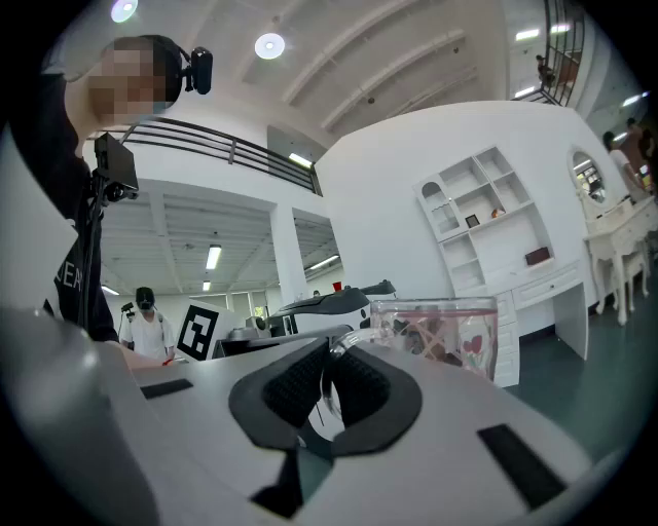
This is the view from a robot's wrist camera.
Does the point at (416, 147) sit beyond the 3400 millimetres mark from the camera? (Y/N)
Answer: N
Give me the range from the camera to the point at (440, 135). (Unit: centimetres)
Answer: 133.3 centimetres
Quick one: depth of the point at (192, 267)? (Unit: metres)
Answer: 3.291 metres
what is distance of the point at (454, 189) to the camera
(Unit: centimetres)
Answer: 132.1 centimetres
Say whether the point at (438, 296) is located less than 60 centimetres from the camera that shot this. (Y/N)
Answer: N
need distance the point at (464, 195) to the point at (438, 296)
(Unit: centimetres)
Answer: 105.5 centimetres
